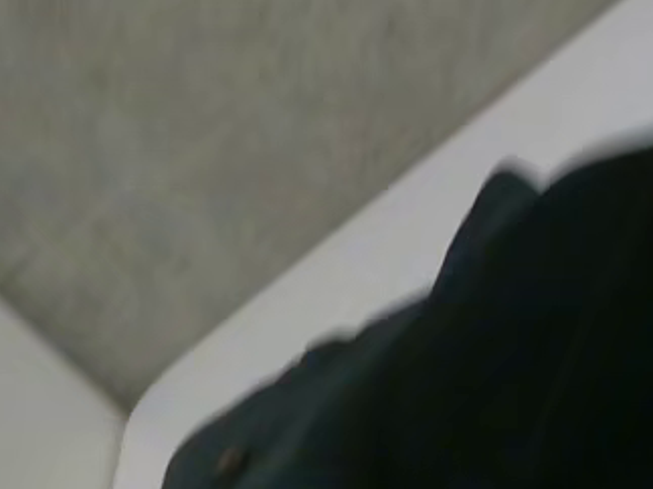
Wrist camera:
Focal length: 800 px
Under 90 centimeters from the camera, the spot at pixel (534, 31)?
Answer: yes
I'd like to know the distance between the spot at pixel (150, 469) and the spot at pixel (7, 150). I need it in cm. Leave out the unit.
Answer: 25.1
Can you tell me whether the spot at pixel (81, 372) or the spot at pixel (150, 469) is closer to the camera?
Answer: spot at pixel (150, 469)
